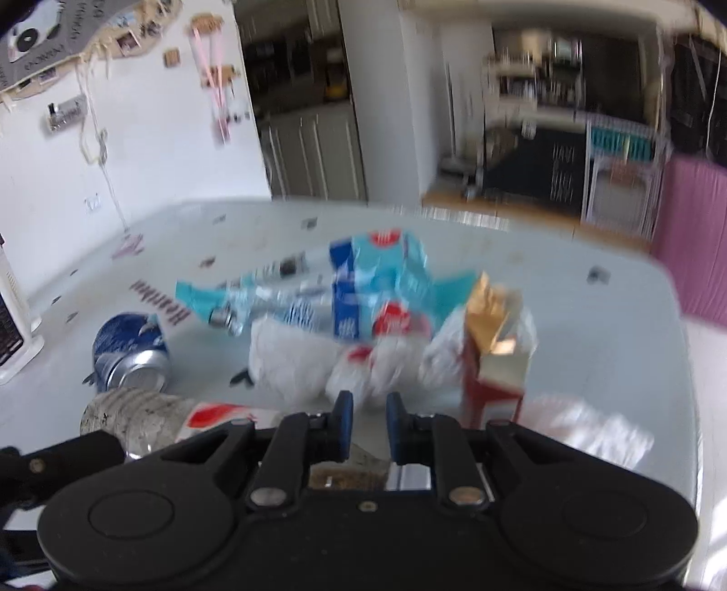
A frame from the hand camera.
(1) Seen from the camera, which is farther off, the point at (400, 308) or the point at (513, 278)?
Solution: The point at (513, 278)
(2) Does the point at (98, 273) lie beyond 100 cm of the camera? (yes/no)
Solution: No
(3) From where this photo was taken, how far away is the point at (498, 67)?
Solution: 143.0 cm
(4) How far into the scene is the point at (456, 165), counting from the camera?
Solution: 209.8 cm
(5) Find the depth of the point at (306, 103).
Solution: 241.7 cm
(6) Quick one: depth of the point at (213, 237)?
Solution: 56.3 cm
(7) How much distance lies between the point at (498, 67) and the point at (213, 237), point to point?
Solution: 182.0 cm
